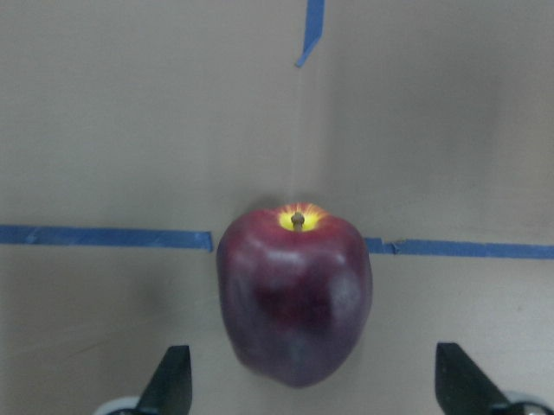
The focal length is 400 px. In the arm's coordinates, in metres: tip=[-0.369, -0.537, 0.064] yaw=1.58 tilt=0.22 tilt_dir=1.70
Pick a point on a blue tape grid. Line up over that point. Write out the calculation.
Blue tape grid: pixel (12, 233)
Spot straight below the gripper: (302, 340)
Offset right in the picture ≈ -0.132 m
Offset up in the picture ≈ 0.045 m
Picture right, in the arm's axes = (cos(yaw), sin(yaw)) = (cos(1.58), sin(1.58)) = (-0.009, 1.000)
Picture up, in the arm's axes = (-sin(yaw), cos(yaw)) = (-1.000, -0.009)
Move = offset right * picture right + offset up * picture up = -0.132 * (-0.009, 1.000) + 0.045 * (-1.000, -0.009) = (-0.044, -0.132) m
New position = tip + move = (-0.369, -0.537) + (-0.044, -0.132) = (-0.413, -0.669) m
Distance to move = sqrt((-0.044)^2 + (-0.132)^2) = 0.139 m
Lined up already (within 0.02 m)? 0.139 >= 0.02, so no
